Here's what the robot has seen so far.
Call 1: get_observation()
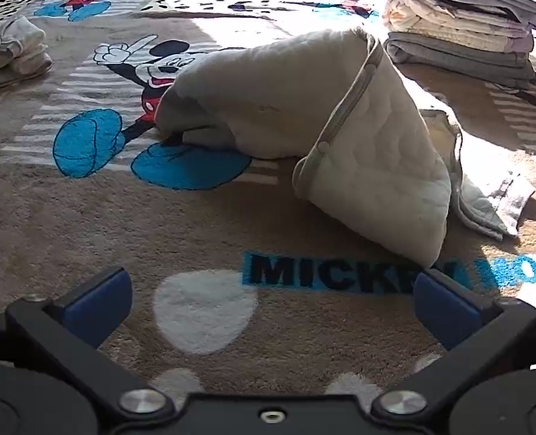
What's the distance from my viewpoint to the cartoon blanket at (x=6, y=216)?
34.4 cm

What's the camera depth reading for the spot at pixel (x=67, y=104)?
48.8 cm

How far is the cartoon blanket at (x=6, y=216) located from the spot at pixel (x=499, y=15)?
67.5 cm

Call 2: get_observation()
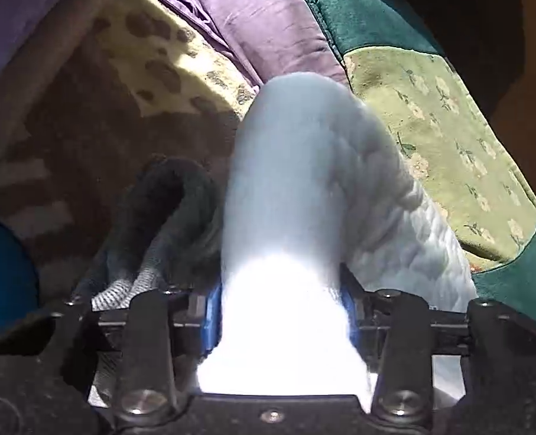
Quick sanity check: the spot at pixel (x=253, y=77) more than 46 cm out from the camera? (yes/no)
no

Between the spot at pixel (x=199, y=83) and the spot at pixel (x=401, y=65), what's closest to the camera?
the spot at pixel (x=199, y=83)

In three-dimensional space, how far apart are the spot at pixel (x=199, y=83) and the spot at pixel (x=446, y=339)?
25.5 cm

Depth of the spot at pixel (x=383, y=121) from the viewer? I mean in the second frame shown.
35.3 cm

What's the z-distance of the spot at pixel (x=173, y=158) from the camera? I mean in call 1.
41.3 cm

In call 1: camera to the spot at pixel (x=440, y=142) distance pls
37.4 cm

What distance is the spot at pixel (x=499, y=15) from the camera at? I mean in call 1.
53.7 cm

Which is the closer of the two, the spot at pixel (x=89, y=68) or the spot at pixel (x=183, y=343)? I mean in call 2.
the spot at pixel (x=183, y=343)

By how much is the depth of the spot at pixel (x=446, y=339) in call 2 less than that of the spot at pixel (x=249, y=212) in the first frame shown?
27.6 cm

